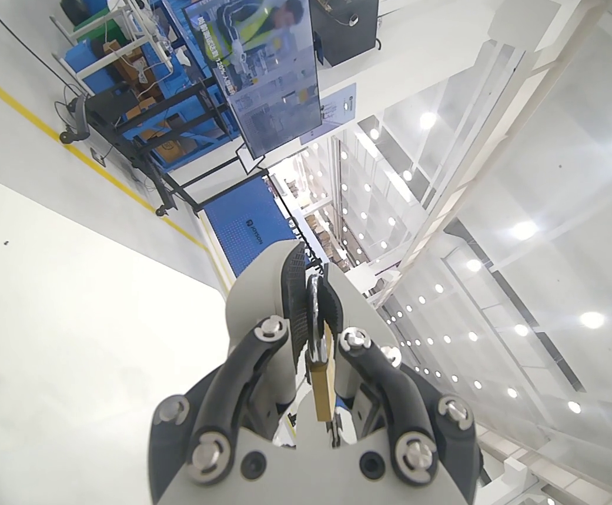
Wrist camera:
Prompt: How far do you reckon point [32, 82] is from point [572, 347]? In m, please. A rough figure will do.
Response: Roughly 10.2 m.

Prompt: What's the depth of point [572, 347] in this frame? In m, please. A rough figure will do.
Response: Roughly 6.3 m.

Prompt: How far from point [404, 151] is point [290, 92]? In m, please. A rough figure will do.
Response: Roughly 6.8 m.

Prompt: Would you say point [90, 251] is behind point [32, 82], depth-wise, from the camera's view? Answer yes or no.
Response: No.

Prompt: I need to know which is nearer the camera, point [404, 151] or point [290, 92].
Response: Point [290, 92].

Prompt: I'm trying to tell which is farther from the camera, point [50, 13] or point [434, 152].
Response: Point [434, 152].

